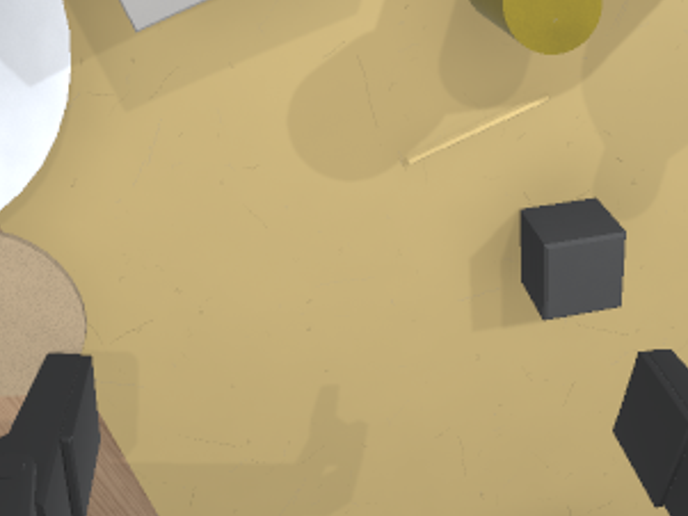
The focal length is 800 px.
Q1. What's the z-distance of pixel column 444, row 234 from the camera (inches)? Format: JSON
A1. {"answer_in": 14}

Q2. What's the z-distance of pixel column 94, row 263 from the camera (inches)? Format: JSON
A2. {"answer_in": 13}

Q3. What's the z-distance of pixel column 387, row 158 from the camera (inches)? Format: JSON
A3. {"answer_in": 13}

